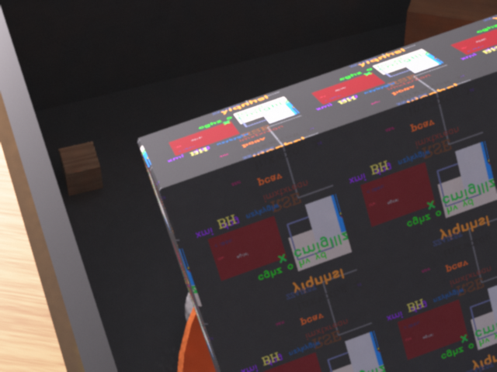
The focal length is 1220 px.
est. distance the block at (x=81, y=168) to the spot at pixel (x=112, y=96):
0.081 m
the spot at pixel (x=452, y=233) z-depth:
0.422 m
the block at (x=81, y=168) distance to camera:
0.717 m
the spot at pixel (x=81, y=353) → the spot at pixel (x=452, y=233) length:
0.151 m
